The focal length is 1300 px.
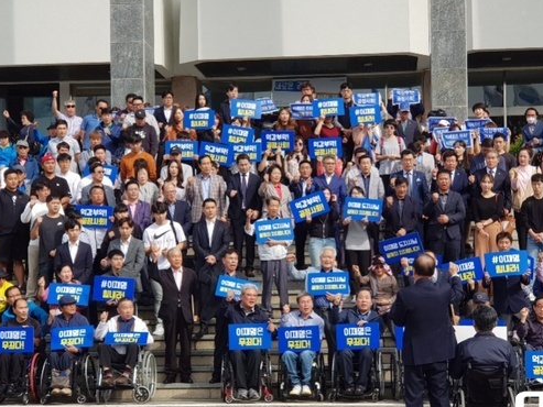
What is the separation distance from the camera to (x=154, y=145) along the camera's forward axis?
68.8ft

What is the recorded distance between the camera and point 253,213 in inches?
755

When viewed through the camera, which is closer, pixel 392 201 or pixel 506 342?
pixel 506 342

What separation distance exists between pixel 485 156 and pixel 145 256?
541 cm

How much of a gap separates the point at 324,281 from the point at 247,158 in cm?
298

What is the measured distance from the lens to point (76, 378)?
16611 millimetres

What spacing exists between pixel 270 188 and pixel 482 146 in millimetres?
3344

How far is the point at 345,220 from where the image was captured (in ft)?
61.0

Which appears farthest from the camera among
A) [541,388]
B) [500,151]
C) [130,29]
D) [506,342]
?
[130,29]

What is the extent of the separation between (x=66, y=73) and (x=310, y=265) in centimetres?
1191

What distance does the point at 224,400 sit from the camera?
16.6 meters

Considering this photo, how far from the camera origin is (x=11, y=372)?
55.3 feet

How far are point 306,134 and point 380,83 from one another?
27.3 ft

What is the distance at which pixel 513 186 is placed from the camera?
1957 cm

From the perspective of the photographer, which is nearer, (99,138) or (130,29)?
(99,138)

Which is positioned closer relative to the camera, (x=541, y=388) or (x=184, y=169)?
(x=541, y=388)

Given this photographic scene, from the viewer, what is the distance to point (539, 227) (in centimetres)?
1868

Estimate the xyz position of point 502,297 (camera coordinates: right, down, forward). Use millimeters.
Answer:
(3085, 1256, 17308)

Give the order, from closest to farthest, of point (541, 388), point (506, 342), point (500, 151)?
point (506, 342), point (541, 388), point (500, 151)

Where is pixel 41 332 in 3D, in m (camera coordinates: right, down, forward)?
(-3.06, 1.72, 17.27)

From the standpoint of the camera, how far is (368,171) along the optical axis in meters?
19.3

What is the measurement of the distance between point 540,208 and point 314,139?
409 centimetres

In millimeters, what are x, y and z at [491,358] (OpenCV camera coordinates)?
(1981, 1391, 11668)
